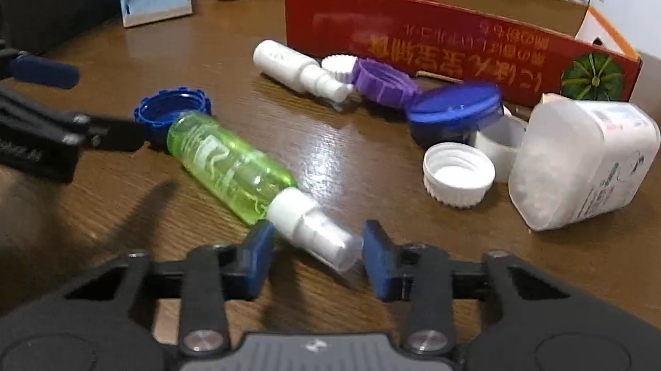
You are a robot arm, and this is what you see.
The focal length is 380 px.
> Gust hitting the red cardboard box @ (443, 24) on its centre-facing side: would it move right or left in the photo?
right
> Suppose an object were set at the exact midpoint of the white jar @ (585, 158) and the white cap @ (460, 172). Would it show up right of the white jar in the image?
no
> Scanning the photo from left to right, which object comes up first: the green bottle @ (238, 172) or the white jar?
the green bottle
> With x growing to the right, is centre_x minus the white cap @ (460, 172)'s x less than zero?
yes
